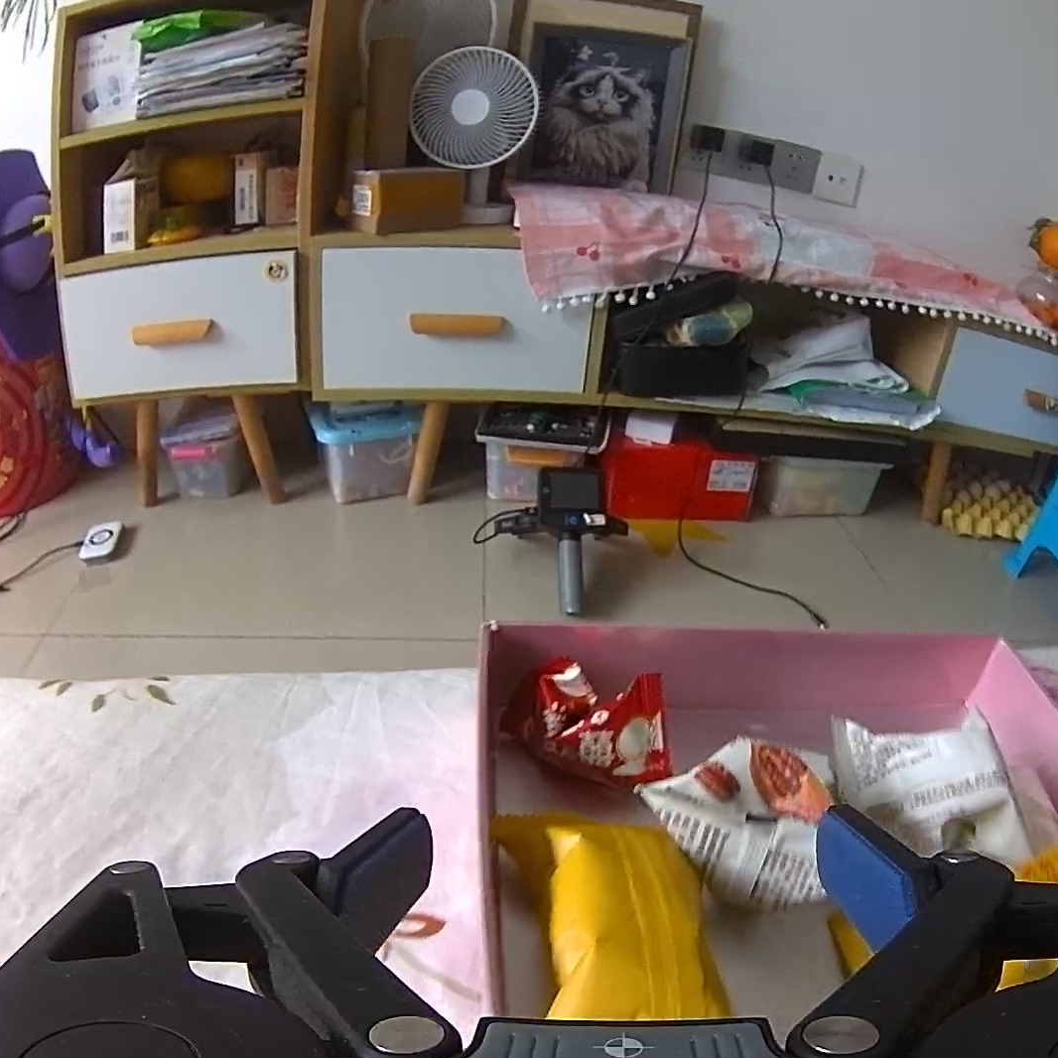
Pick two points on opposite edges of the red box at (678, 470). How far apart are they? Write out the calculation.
Physical size ≈ 12.5 cm
Endpoints: (675, 520), (681, 437)
Apparent size = √((681 − 675)² + (520 − 437)²) = 83 px
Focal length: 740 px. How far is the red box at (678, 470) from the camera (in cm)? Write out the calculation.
Distance from the camera = focal length × physical size / apparent size = 740 × 12.5 / 83 = 111.4 cm
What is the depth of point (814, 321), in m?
1.021
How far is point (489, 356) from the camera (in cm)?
90.5
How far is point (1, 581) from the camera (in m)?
0.775
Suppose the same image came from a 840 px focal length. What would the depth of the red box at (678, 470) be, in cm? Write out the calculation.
Distance from the camera = focal length × physical size / apparent size = 840 × 12.5 / 83 = 126.5 cm
